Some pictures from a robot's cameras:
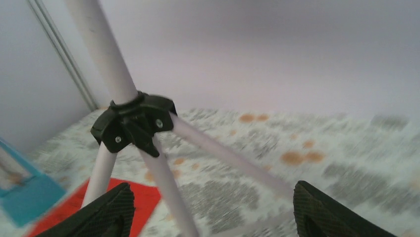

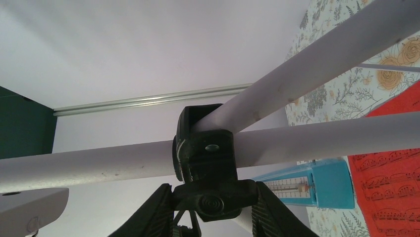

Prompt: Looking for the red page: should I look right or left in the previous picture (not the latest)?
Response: left

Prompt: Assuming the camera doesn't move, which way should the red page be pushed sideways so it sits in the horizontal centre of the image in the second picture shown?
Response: left

